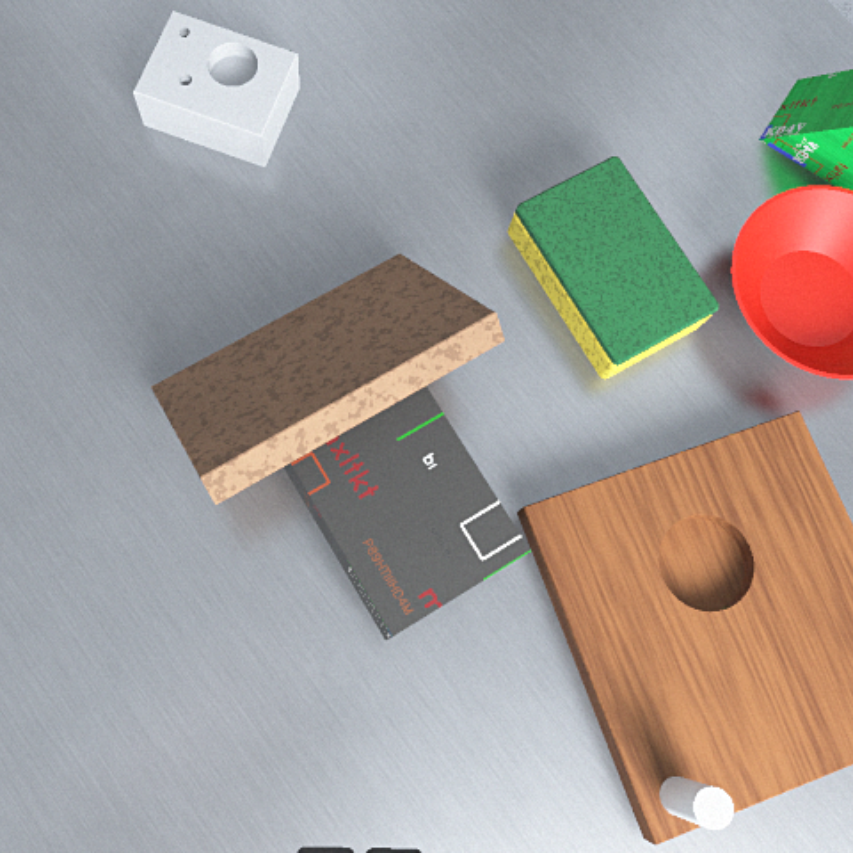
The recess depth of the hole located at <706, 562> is 1 cm.
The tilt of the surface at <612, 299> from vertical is 90 degrees.
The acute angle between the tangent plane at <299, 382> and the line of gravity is 44 degrees.
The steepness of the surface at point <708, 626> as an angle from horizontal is 0 degrees.
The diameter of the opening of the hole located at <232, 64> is 2 cm.
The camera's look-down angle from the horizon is 74 degrees.
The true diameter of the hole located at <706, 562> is 4 cm.
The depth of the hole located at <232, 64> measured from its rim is 1 cm.
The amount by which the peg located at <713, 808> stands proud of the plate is 4 cm.
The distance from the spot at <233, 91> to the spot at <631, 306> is 21 cm.
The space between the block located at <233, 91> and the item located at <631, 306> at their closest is 12 cm.
